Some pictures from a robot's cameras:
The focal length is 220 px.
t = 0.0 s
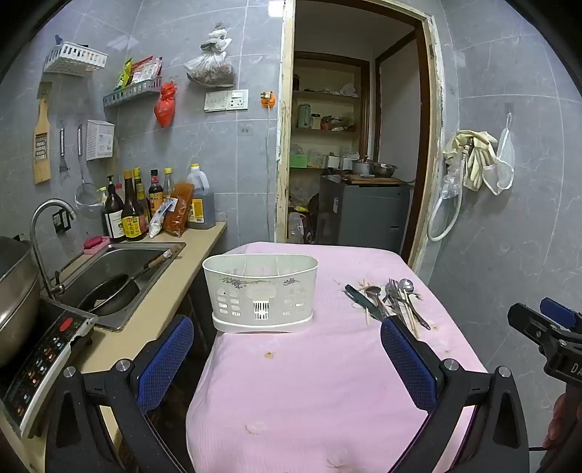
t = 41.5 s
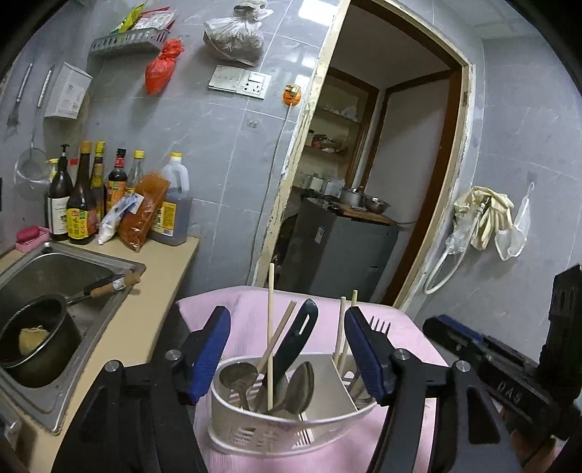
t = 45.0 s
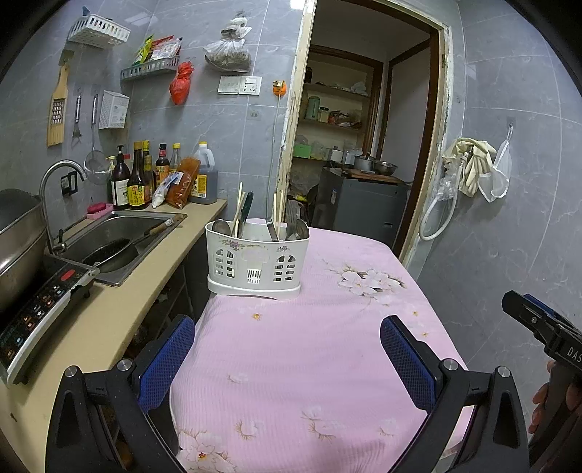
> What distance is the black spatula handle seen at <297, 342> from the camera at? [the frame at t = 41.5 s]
7.0 inches.
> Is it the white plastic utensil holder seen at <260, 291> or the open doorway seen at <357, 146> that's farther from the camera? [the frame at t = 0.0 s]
The open doorway.
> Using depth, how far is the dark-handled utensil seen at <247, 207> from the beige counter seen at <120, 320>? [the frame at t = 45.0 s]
12.3 inches.
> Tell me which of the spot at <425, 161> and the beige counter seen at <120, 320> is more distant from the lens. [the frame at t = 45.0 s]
The spot at <425, 161>.
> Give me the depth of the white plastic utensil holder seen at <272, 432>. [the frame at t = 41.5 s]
5.6 inches.
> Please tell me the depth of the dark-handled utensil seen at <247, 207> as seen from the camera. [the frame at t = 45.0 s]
16.1 inches.
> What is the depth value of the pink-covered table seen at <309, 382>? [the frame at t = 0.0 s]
11.3 inches.
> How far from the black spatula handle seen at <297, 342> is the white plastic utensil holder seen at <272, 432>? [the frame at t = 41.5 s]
3.3 inches.
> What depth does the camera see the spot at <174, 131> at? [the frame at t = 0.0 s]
28.6 inches.
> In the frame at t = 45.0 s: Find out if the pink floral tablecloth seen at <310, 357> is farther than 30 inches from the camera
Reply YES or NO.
NO.
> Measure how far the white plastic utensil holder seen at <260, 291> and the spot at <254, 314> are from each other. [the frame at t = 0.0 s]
2.0 inches.
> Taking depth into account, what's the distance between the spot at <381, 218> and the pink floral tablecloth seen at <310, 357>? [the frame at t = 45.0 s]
50.7 inches.
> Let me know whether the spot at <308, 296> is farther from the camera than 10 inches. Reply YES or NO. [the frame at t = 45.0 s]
YES.
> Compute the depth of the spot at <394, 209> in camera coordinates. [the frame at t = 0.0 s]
51.6 inches.
